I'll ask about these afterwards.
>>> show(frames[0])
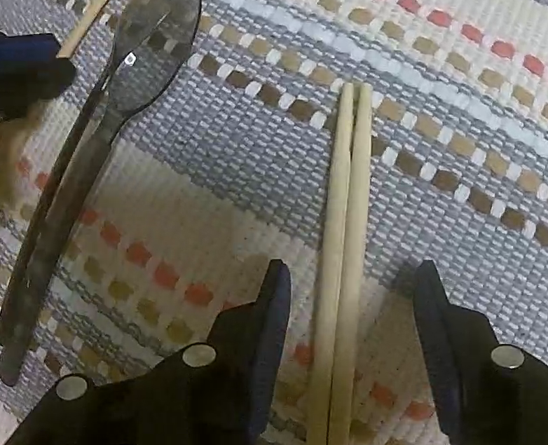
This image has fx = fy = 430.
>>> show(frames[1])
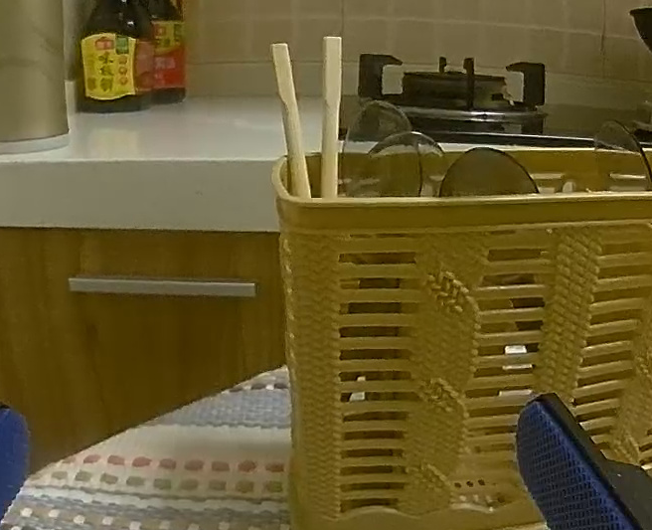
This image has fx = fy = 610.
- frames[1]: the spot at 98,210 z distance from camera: 41.0 cm.
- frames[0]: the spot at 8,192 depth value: 15.5 cm.
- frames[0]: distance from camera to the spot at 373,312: 12.8 cm.
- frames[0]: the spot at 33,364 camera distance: 14.5 cm.
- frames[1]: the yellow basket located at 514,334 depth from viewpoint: 19.5 cm.
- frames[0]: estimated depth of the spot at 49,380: 14.3 cm.
